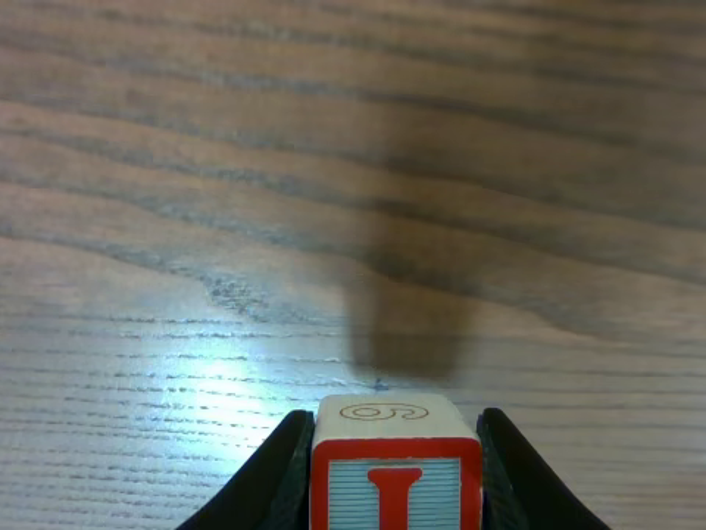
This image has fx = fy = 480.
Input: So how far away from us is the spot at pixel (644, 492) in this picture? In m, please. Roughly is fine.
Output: About 0.14 m from the camera.
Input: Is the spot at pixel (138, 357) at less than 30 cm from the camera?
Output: yes
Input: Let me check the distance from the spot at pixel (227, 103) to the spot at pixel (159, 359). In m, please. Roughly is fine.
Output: Roughly 0.07 m in a straight line.
